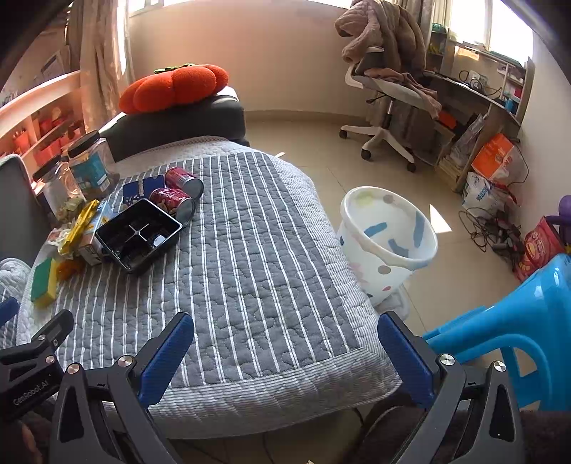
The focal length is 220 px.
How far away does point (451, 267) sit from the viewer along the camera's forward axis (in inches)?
27.37

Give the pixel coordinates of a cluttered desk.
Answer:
(473, 92)

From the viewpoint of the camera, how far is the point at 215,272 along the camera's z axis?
0.294 metres

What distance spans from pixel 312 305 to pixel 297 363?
0.251 feet

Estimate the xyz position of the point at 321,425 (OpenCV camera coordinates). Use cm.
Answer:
(7.7, 38.7, 37.0)

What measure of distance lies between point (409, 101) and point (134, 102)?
3.978ft

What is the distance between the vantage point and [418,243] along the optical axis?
38.1cm

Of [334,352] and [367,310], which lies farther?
[367,310]

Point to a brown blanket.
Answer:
[382,32]

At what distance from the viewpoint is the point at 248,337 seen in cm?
24.2

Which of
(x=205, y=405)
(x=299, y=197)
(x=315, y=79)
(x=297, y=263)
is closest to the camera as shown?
(x=205, y=405)

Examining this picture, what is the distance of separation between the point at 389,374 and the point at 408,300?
417mm

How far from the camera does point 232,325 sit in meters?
0.249

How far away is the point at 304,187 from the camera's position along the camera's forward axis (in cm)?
43.6

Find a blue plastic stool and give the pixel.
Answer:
(517, 328)

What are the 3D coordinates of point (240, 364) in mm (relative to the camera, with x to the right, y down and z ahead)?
(-52, 128, 222)

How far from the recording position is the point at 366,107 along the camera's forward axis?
1508 millimetres

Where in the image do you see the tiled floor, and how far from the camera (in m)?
(306, 131), 1.369 m

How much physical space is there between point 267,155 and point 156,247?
1.192 feet

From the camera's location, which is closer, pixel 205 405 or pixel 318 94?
pixel 205 405

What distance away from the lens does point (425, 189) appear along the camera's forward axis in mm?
1053

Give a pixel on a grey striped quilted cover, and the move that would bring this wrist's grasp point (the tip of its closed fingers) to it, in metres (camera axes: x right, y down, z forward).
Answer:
(249, 243), offset (-0.058, -0.048, 0.206)

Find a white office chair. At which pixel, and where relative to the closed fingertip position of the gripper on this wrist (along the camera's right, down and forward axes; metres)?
[399, 91], offset (0.577, -0.851, 0.659)
